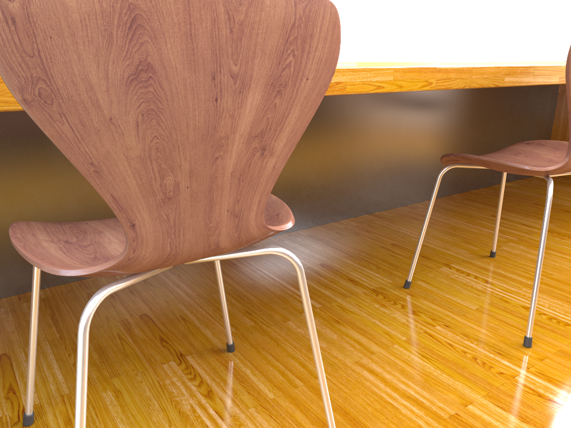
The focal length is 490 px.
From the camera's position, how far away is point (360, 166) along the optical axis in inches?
77.4

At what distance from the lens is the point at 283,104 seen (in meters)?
0.60

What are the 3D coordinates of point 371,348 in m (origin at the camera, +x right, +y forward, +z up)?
(0.19, 1.11, -0.30)

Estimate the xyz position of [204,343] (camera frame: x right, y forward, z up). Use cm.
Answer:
(-18, 113, -30)

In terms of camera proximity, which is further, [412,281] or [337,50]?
[412,281]

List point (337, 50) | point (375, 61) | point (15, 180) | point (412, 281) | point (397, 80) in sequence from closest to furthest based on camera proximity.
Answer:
point (337, 50), point (397, 80), point (15, 180), point (412, 281), point (375, 61)

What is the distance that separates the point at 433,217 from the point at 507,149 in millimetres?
645

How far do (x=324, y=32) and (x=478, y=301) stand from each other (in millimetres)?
976

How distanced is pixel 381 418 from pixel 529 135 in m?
2.19

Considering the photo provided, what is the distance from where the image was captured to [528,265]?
1.56m

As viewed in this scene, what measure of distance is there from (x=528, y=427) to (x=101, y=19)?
3.01ft

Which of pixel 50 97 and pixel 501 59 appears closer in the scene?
pixel 50 97

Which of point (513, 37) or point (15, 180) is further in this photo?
point (513, 37)

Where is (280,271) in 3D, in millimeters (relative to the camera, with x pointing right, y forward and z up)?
(-14, 1510, -175)

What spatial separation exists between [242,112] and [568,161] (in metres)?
0.85

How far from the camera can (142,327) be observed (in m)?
1.19

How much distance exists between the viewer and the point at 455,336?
45.6 inches

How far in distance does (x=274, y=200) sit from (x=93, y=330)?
0.65 meters

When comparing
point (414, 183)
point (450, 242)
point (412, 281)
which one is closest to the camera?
point (412, 281)

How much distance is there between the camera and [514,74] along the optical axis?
1.18m

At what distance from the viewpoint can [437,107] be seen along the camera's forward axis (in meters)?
2.14

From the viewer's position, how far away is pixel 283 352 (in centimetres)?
109

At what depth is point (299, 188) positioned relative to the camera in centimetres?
182
